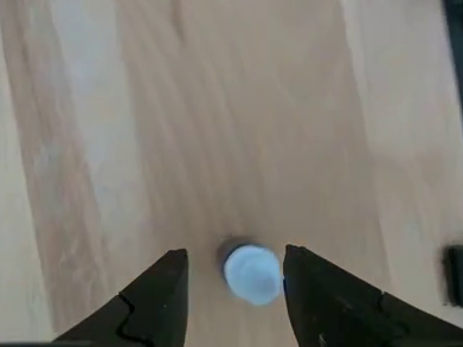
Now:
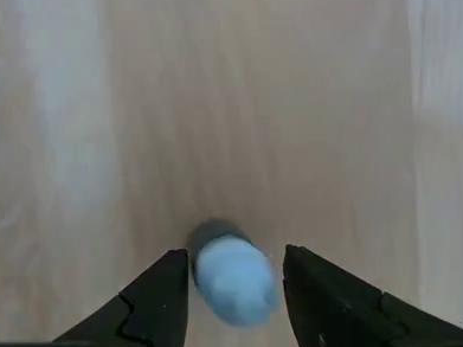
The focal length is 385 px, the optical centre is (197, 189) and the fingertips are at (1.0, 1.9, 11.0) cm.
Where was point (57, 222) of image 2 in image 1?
[106, 250]
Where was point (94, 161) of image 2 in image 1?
[131, 201]
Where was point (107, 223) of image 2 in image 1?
[143, 247]
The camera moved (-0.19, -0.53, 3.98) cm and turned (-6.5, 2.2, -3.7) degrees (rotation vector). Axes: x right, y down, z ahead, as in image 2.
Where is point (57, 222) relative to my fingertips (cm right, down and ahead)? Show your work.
Same point in image 1: (106, 250)
Lens distortion: small
With the camera's turn undone = (106, 250) rotated by (6.5, -2.2, 3.7) degrees = (89, 200)
Parallax in x = 89 - 57 = 32 px
Pixels from centre = 89 - 197 = -108 px
Depth = (focal length * move right - pixels from centre * move ahead) / parallax = (385 * (-0.19) - (-108) * 3.98) / 32 = (-73.15 - (-429.84)) / 32 = 356.69 / 32 = 11.1 cm
Right of the camera = (x - centre x) * depth / focal length = (57 - 197) * 11.1 / 385 = -4.0 cm
Down from the camera = (y - centre y) * depth / focal length = (222 - 189) * 11.1 / 385 = 1.0 cm
Offset = (right, down, depth) - fingertips = (-4.0, 1.0, 11.1) - (1.0, 1.9, 11.0) = (-5.0, -0.9, 0.1) cm
Is that point where the fingertips would close? no
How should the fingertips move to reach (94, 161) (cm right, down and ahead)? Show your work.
Same point in image 1: (131, 201)
Lens distortion: small
With the camera's turn undone = (131, 201) rotated by (6.5, -2.2, 3.7) degrees = (116, 152)
Parallax in x = 116 - 94 = 22 px
Pixels from centre = 116 - 197 = -81 px
Depth = (focal length * move right - pixels from centre * move ahead) / parallax = (385 * (-0.19) - (-81) * 3.98) / 22 = (-73.15 - (-322.38)) / 22 = 249.23 / 22 = 11.3 cm
Right of the camera = (x - centre x) * depth / focal length = (94 - 197) * 11.3 / 385 = -3.0 cm
Down from the camera = (y - centre y) * depth / focal length = (161 - 189) * 11.3 / 385 = -0.8 cm
Offset = (right, down, depth) - fingertips = (-3.0, -0.8, 11.3) - (1.0, 1.9, 11.0) = (-4.0, -2.7, 0.3) cm
Is that point where the fingertips would close? no
